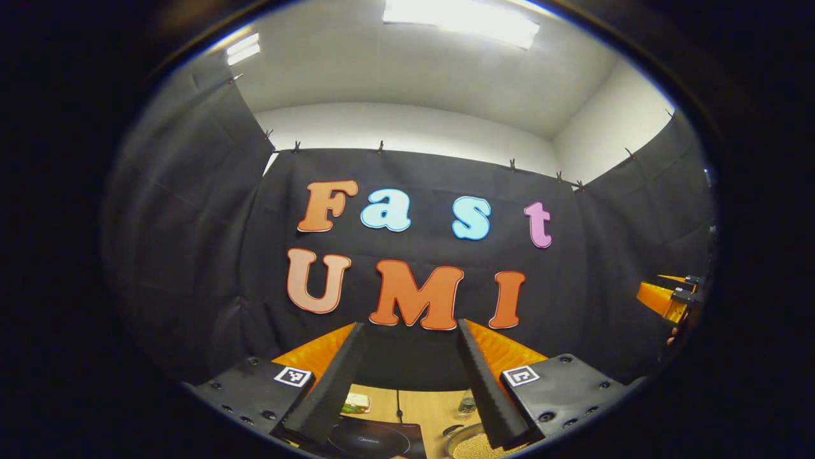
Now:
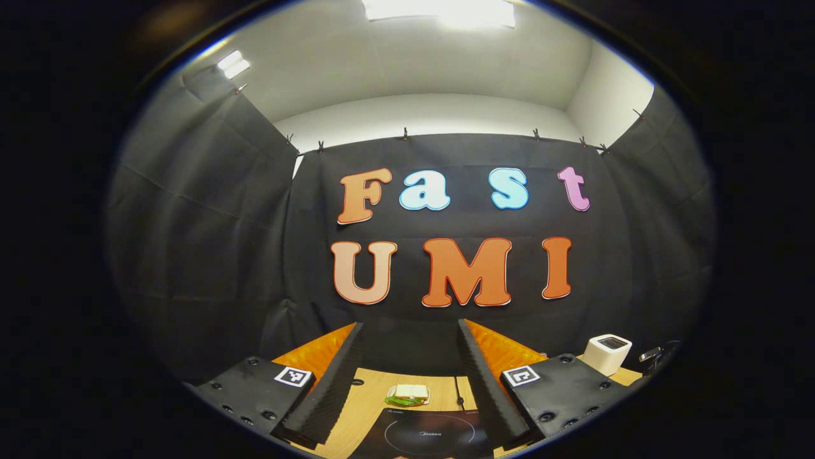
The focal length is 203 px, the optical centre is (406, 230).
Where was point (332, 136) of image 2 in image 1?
[309, 137]
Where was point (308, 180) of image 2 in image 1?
[277, 180]
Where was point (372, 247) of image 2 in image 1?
[327, 259]
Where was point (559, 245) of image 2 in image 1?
[513, 280]
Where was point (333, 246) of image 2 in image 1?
[290, 252]
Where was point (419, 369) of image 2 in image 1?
[362, 381]
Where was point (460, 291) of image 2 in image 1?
[407, 313]
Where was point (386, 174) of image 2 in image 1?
[353, 187]
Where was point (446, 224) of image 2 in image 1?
[402, 246]
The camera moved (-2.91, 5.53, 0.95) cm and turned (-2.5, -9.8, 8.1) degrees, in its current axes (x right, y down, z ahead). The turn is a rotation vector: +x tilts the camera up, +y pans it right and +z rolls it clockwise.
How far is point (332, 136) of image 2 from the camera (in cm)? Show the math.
Match in image 1: (309, 137)
Lens distortion: too large to triangulate
Depth ≈ 200.3 cm
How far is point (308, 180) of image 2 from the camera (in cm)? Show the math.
Match in image 1: (277, 180)
Lens distortion: too large to triangulate
Depth ≈ 101.5 cm
